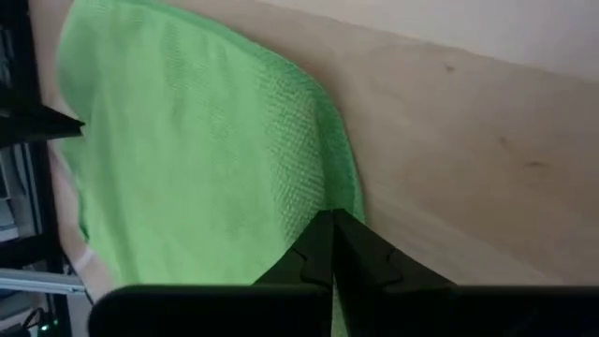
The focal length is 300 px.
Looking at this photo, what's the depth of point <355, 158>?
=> 11.2 centimeters
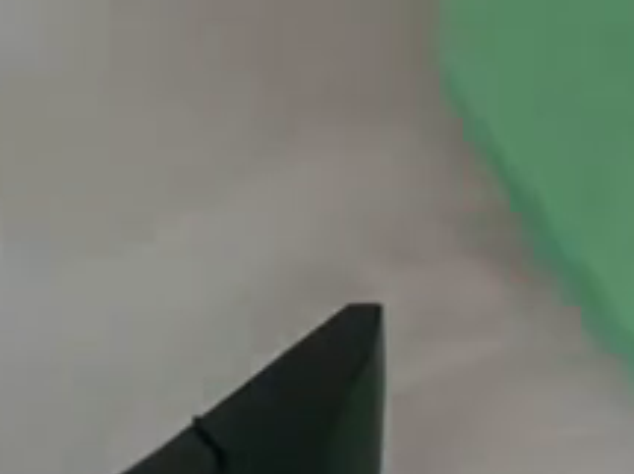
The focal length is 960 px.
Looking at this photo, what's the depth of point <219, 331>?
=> 16.0 centimeters
